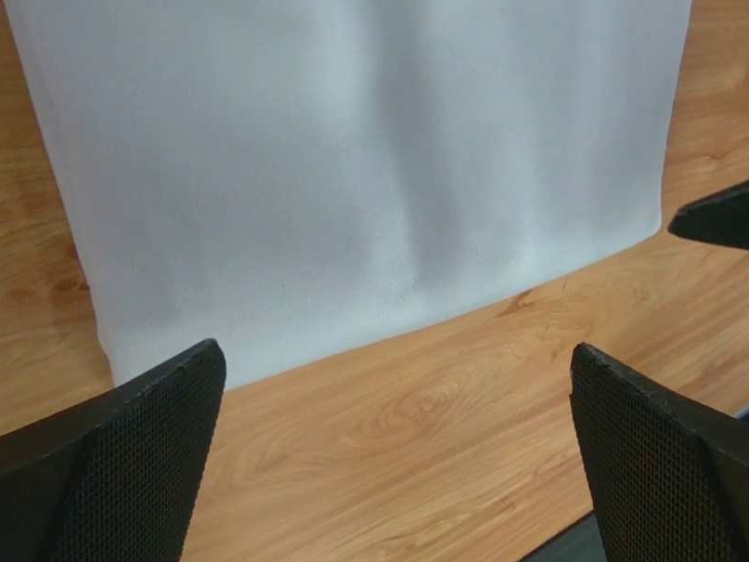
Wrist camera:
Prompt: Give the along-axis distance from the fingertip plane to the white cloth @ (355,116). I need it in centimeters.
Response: 9.3 centimeters

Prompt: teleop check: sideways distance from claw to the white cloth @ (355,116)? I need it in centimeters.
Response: 1.5 centimeters left

